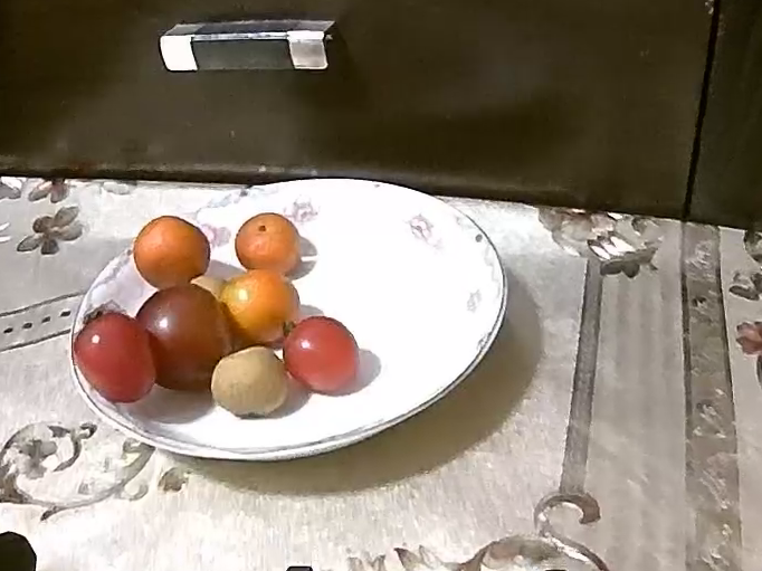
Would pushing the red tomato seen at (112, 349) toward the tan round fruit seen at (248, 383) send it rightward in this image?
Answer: yes
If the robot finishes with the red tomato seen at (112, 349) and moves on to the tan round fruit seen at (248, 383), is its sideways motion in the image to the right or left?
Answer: right
